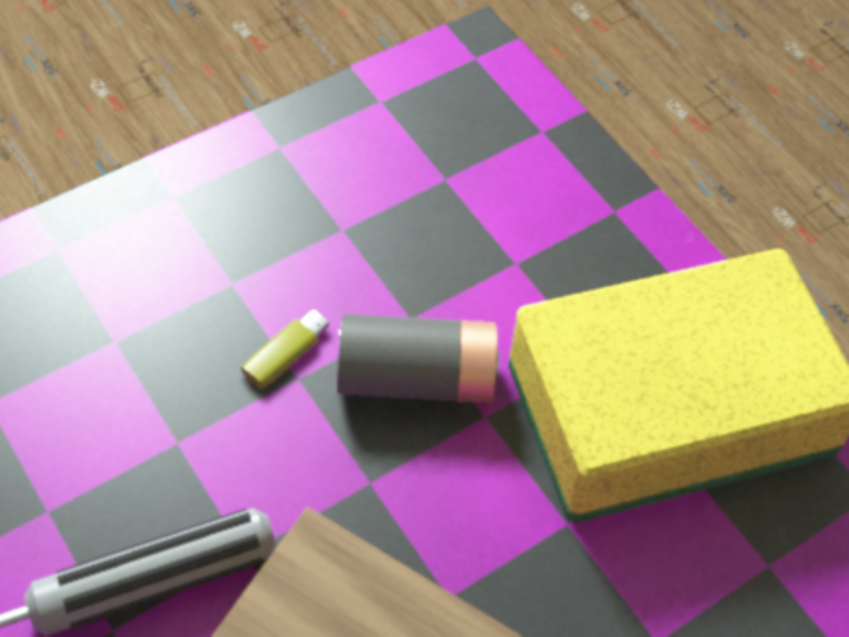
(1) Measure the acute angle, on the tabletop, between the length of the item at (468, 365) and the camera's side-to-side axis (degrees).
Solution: 2
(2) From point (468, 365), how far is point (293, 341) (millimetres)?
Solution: 62
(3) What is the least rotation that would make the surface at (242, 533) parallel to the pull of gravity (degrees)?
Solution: 82
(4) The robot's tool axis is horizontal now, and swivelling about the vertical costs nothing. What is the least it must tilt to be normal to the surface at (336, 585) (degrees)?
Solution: 90
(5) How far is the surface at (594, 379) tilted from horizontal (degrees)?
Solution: 0
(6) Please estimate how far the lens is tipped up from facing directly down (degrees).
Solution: 33
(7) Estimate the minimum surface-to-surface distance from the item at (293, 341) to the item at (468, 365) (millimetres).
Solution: 8
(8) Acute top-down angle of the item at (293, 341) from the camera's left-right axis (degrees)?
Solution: 48
